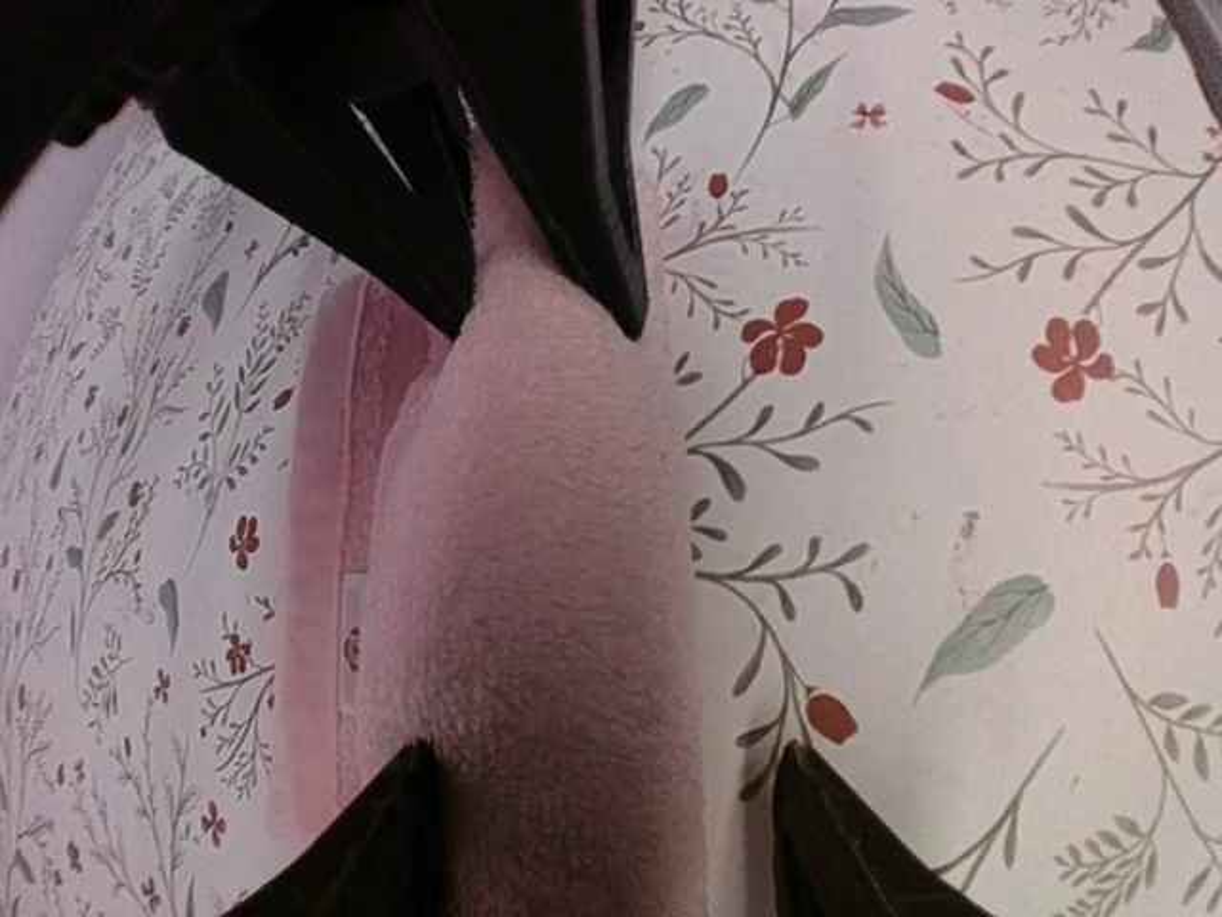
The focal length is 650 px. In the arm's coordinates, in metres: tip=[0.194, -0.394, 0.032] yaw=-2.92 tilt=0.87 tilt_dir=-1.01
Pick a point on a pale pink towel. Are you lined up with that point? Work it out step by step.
Pale pink towel: pixel (531, 610)
Where the gripper would land if it went straight down: (608, 779)
Gap right in the image ~ -0.004 m
Gap up in the image ~ 0.026 m
Image right, in the arm's axes = (cos(yaw), sin(yaw)) = (cos(-2.92), sin(-2.92)) = (-0.976, -0.220)
Image up, in the arm's axes = (-sin(yaw), cos(yaw)) = (0.220, -0.976)
Move = gap right * image right + gap up * image up = -0.004 * (-0.976, -0.220) + 0.026 * (0.220, -0.976) = (0.010, -0.024) m
Goal = tip + move = (0.194, -0.394) + (0.010, -0.024) = (0.204, -0.418) m
Distance to move = sqrt(0.010**2 + (-0.024)**2) = 0.026 m
Lined up (within 0.02 m)? 0.026 >= 0.02, so no
